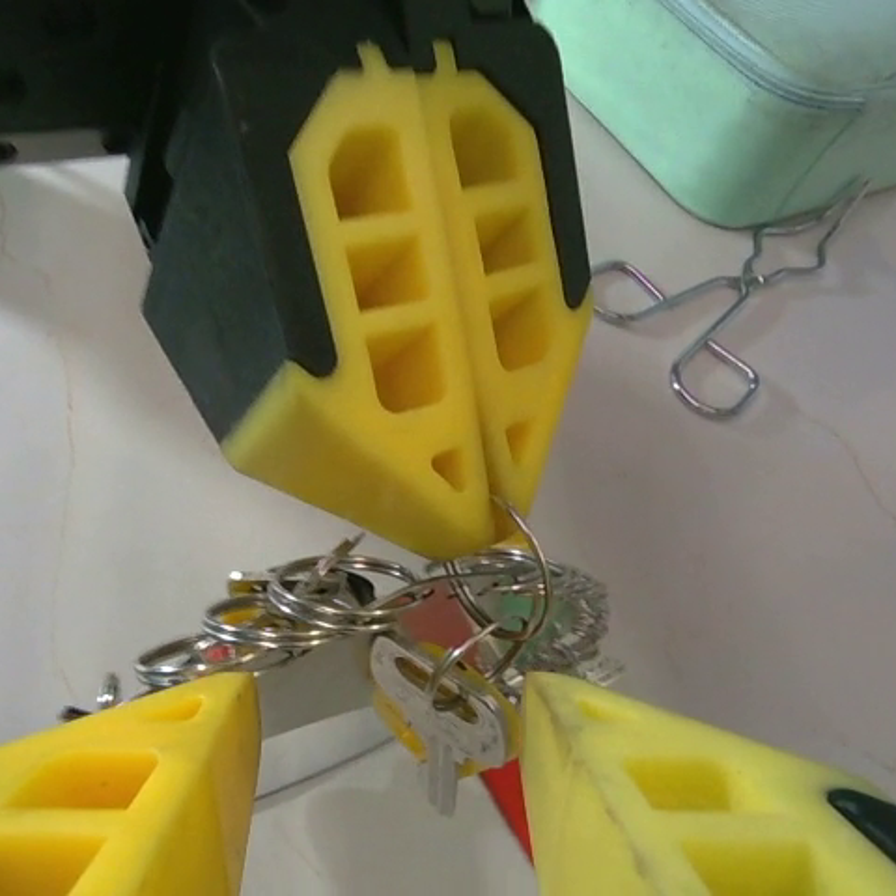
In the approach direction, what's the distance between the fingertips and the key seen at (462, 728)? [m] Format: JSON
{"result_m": 0.013}

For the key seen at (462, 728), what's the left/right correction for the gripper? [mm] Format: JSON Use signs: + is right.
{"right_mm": 11}

